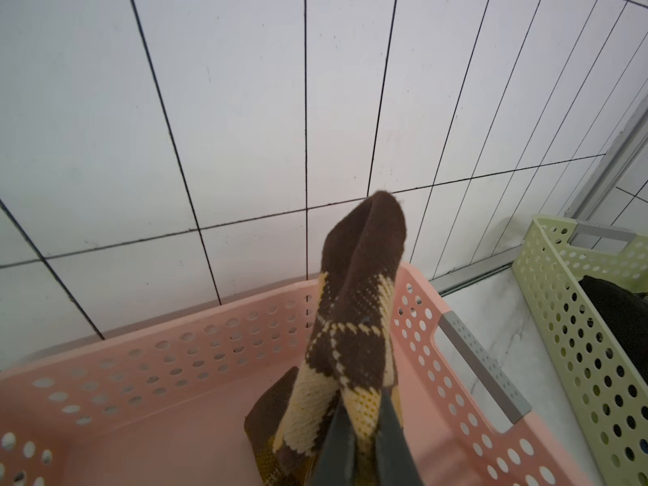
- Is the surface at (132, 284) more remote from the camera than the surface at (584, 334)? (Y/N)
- N.
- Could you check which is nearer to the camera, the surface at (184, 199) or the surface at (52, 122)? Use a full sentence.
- Between the surface at (184, 199) and the surface at (52, 122), the one closer to the camera is the surface at (52, 122).
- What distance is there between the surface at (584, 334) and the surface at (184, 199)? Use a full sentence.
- Measured point to point, the surface at (584, 334) and the surface at (184, 199) are 363 millimeters apart.
